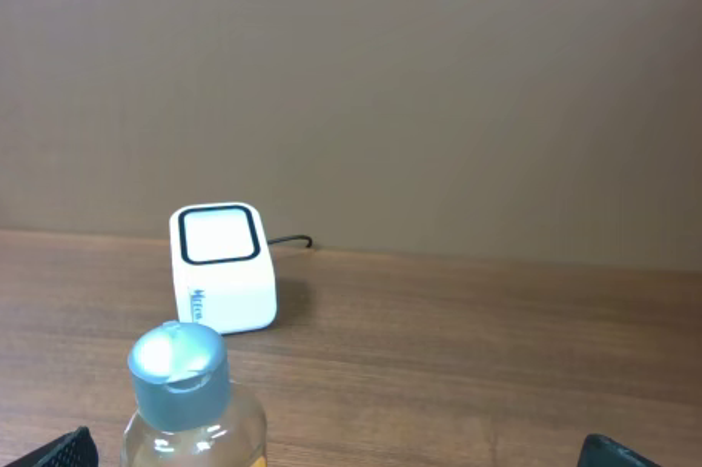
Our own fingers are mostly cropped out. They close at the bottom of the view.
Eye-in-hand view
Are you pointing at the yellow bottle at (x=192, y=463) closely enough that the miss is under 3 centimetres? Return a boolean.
false
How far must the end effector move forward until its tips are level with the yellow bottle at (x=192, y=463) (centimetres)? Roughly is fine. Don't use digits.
five centimetres
